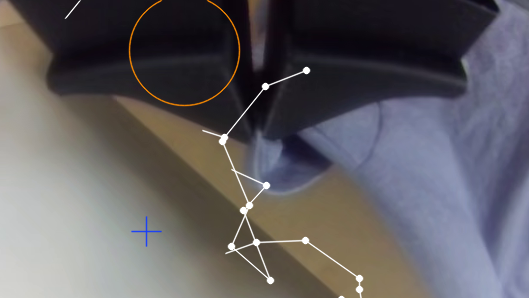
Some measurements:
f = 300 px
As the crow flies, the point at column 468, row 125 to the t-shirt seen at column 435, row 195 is 6.1 cm.
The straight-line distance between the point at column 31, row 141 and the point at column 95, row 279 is 25.4 cm.
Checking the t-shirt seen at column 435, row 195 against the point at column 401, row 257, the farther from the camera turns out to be the point at column 401, row 257.
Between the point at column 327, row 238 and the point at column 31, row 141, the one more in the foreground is the point at column 327, row 238.
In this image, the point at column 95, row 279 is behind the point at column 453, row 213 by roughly 10.9 cm.
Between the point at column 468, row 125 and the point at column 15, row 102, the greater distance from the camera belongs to the point at column 15, row 102.
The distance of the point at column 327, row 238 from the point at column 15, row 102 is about 55.4 cm.
